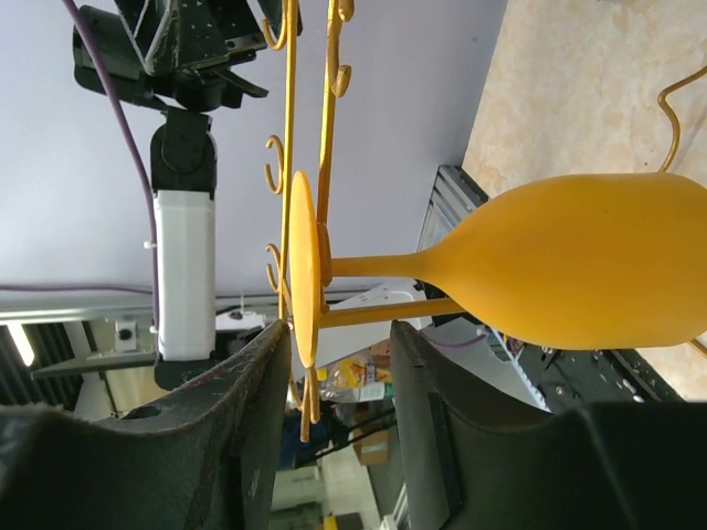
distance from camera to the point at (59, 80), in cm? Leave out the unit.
57.6
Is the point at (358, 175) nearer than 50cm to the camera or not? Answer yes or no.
No.
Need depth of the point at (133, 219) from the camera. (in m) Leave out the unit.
0.723
